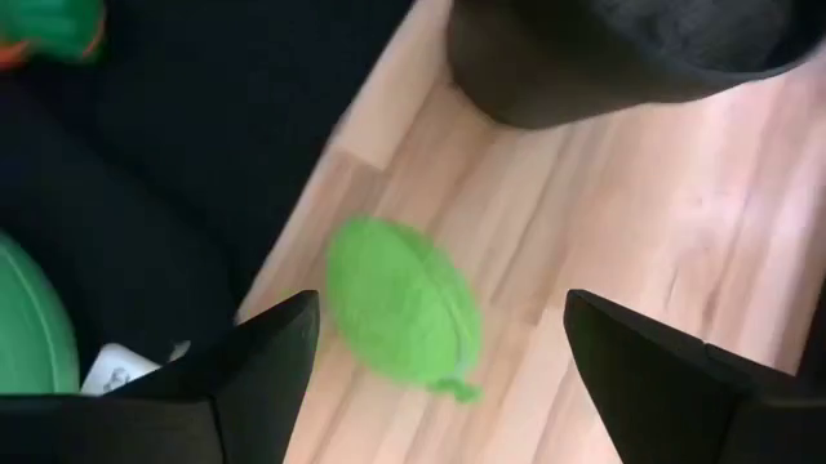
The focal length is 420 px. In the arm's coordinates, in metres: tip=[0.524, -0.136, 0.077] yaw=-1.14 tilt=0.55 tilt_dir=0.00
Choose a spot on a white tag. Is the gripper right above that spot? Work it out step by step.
White tag: at (121, 366)
Going straight down, the gripper lands at: (415, 304)
Offset right in the picture ≈ -0.096 m
Offset up in the picture ≈ -0.022 m
Picture right, in the arm's axes = (cos(yaw), sin(yaw)) = (cos(-1.14), sin(-1.14)) = (0.418, -0.909)
Picture up, in the arm's axes = (-sin(yaw), cos(yaw)) = (0.909, 0.418)
Move = offset right · picture right + offset up · picture up = -0.096 · (0.418, -0.909) + (-0.022) · (0.909, 0.418) = (-0.060, 0.078) m
Target = tip + move = (0.524, -0.136) + (-0.060, 0.078) = (0.464, -0.058) m
Length of the move = √((-0.060)² + 0.078²) = 0.098 m
Lined up (within 0.02 m)? 0.098 ≥ 0.02, so no
